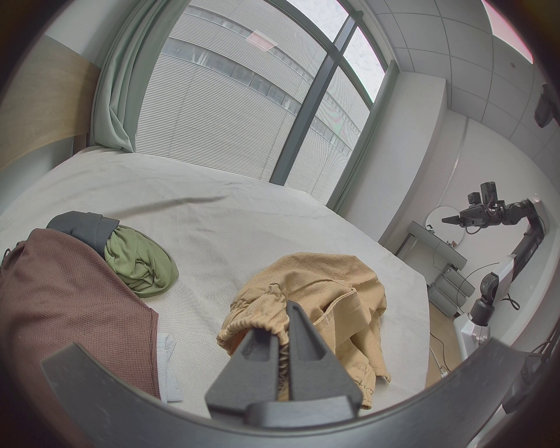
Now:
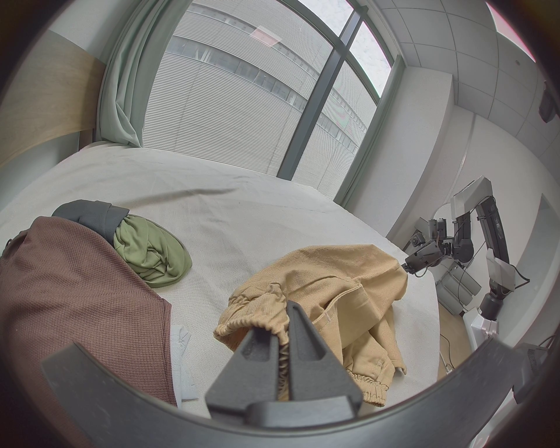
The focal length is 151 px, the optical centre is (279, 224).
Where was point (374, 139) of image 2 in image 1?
[367, 144]
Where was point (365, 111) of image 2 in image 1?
[359, 116]
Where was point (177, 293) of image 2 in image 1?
[164, 303]
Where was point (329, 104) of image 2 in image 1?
[323, 109]
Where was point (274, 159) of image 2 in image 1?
[269, 164]
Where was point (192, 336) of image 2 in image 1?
[177, 344]
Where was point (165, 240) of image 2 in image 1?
[152, 252]
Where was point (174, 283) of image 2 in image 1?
[161, 294]
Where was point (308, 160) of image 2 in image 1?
[300, 165]
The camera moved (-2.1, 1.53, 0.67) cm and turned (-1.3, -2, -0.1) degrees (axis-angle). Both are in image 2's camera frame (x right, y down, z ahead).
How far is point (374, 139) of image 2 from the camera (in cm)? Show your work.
In image 1: (367, 144)
Lens distortion: too large to triangulate
Depth ≈ 167.0 cm
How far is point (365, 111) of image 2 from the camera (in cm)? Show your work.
In image 1: (359, 116)
Lens distortion: too large to triangulate
Depth ≈ 153.5 cm
